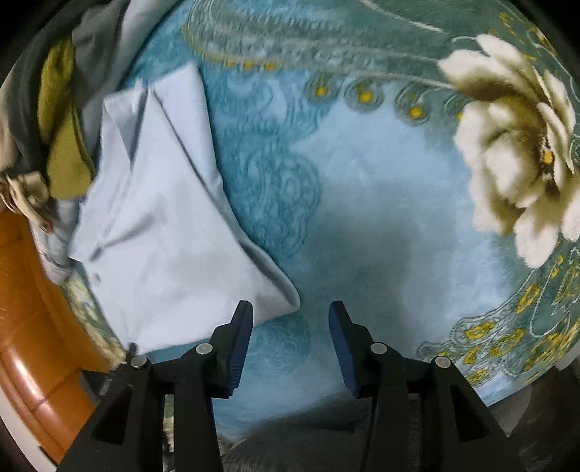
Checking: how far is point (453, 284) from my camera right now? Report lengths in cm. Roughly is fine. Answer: Roughly 11cm.
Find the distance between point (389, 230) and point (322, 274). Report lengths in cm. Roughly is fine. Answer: I'd say 5cm.
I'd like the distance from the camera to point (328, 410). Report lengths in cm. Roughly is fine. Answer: 18cm.
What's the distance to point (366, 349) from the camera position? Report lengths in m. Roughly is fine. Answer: 0.07m, roughly.
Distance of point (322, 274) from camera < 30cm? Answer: Yes
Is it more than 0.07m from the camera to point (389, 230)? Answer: Yes
